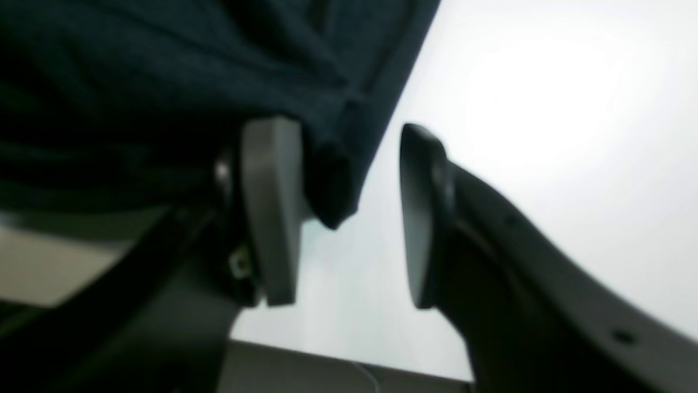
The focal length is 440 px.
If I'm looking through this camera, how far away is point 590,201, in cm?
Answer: 17.8 centimetres
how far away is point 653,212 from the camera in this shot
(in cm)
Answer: 18.4 centimetres
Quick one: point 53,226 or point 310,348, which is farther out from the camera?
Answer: point 310,348
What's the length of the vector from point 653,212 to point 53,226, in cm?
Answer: 22.7 centimetres
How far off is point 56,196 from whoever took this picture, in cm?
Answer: 12.9 centimetres
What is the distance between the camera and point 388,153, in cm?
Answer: 16.4 centimetres
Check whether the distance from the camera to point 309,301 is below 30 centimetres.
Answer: yep
